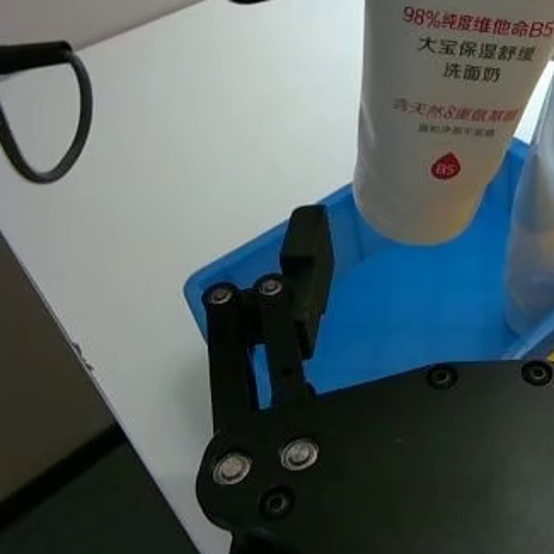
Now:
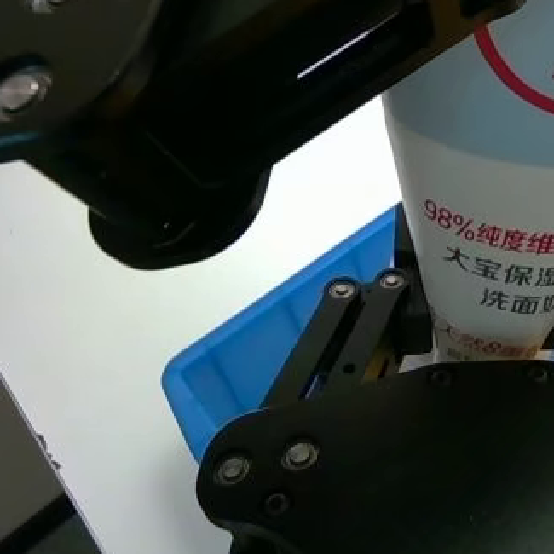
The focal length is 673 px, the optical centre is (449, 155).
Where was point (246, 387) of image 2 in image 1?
hidden
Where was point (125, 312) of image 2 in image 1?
[151, 250]
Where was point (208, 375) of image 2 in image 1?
hidden
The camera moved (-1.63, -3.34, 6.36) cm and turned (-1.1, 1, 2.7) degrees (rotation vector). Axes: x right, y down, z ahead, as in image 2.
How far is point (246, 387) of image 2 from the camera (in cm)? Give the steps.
Match in image 1: hidden, so can't triangulate
Estimated depth ≈ 37.6 cm
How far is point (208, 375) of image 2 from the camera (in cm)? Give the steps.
Match in image 1: hidden, so can't triangulate
Estimated depth ≈ 35.6 cm
